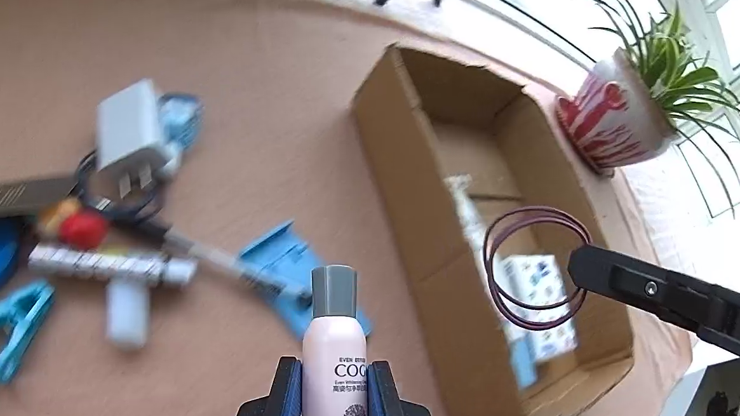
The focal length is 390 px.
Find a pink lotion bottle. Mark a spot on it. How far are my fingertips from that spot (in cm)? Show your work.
Where the fingertips would meet: at (332, 367), depth: about 13.1 cm
Pink lotion bottle: at (335, 393), depth: about 11.3 cm
Ahead = object depth - fingertip depth = 11.3 - 13.1 = -1.8 cm
Right of the fingertips: about 0.1 cm
Down from the fingertips: about 0.4 cm
Distance = sqrt(ahead^2 + right^2 + down^2) = sqrt((-1.8)^2 + 0.1^2 + 0.4^2) = 1.8 cm
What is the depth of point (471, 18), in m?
0.533
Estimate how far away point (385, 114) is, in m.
0.257
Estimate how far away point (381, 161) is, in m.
0.271
